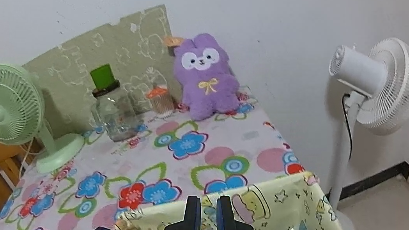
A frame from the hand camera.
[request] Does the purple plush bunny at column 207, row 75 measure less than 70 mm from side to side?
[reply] no
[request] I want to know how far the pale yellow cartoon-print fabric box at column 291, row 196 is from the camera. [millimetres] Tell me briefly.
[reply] Maybe 225 mm.
